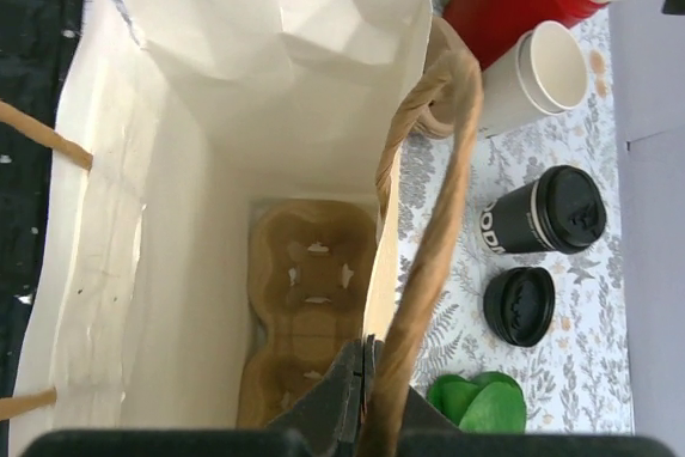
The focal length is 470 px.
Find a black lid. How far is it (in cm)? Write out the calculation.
Position in the image: (519, 299)
Edges: (519, 268), (519, 345)
Apparent size = 345 - 268 = 77 px
Physical size ~ 8.7 cm
Distance = focal length * physical size / apparent size = 470 * 8.7 / 77 = 53.1 cm
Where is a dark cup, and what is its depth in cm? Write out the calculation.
Position in the image: (556, 213)
Edges: (494, 251), (597, 191)
Apparent size = sqrt((597 - 494)**2 + (251 - 191)**2) = 119 px
Physical size ~ 12.1 cm
Distance = focal length * physical size / apparent size = 470 * 12.1 / 119 = 47.8 cm
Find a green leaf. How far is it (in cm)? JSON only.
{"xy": [497, 407], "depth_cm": 44.8}
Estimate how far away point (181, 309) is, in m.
0.265
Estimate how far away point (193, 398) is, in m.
0.277
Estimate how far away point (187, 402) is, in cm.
27.1
